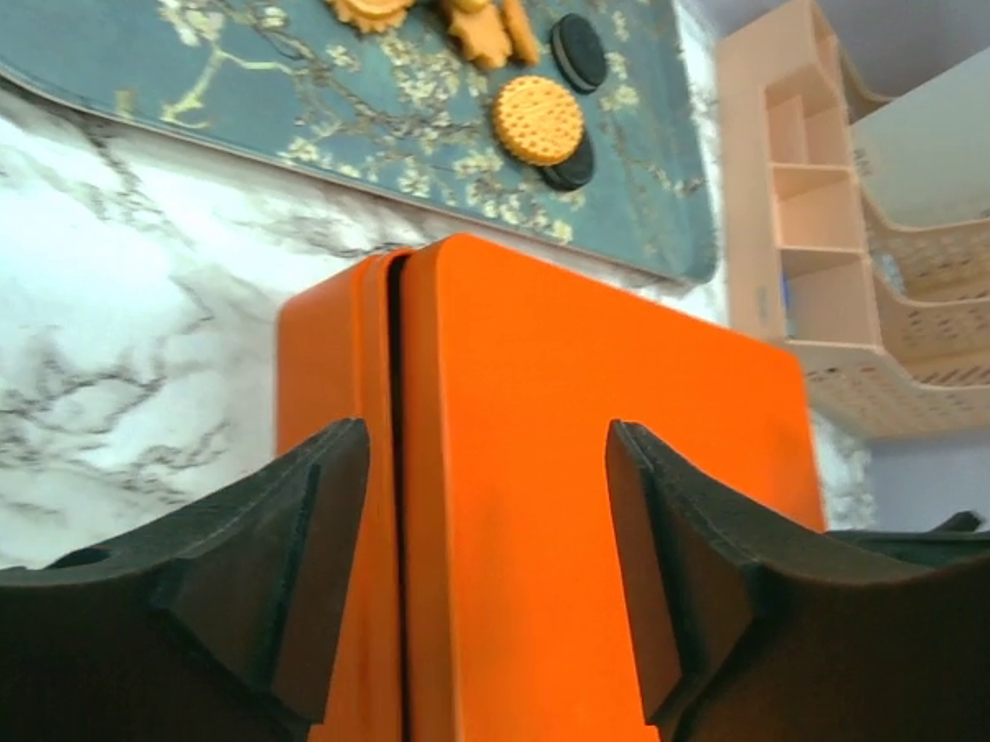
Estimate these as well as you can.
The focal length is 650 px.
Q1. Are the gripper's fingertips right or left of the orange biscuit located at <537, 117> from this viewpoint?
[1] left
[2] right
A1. [1]

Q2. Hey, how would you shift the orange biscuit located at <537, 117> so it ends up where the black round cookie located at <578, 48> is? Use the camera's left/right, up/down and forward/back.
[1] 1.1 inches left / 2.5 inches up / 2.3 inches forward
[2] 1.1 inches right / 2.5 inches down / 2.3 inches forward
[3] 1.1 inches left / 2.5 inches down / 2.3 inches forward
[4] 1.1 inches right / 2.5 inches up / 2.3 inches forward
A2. [4]

